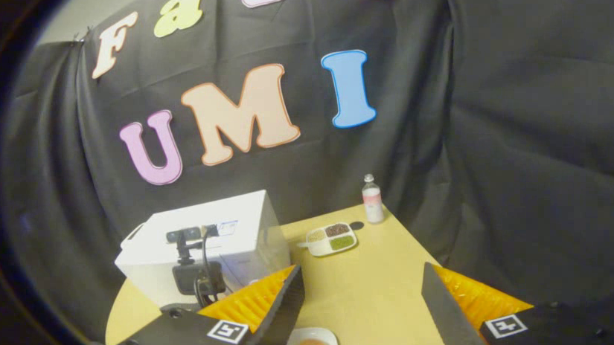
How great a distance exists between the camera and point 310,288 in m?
0.551

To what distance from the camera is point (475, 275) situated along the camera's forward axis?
2.581 ft

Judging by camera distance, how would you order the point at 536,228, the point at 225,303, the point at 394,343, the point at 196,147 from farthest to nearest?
the point at 196,147 > the point at 536,228 > the point at 394,343 > the point at 225,303

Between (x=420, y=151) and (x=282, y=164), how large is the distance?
526mm

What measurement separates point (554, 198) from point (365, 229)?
2.031ft

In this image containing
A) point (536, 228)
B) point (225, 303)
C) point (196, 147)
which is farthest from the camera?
point (196, 147)

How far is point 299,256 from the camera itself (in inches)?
27.38

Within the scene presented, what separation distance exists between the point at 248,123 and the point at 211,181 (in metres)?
0.268

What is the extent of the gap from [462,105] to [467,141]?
0.156 m

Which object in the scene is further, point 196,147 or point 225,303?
point 196,147

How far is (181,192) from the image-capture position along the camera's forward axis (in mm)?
822

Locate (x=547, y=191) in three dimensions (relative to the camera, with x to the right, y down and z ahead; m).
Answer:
(0.678, 0.067, 0.415)

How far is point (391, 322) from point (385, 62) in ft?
2.878

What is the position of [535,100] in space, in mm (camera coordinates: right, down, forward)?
(615, -236, 397)

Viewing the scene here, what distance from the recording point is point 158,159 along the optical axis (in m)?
0.771

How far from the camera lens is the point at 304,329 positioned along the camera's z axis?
428mm

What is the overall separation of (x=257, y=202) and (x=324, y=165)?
327 mm

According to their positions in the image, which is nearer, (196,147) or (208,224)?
(208,224)

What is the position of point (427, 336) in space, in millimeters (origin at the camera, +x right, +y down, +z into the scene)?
(209, 372, 313)

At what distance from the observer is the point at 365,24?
26.41 inches

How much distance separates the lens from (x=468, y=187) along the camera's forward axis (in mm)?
760

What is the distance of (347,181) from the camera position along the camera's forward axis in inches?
33.69

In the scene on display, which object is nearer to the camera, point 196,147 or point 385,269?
point 385,269
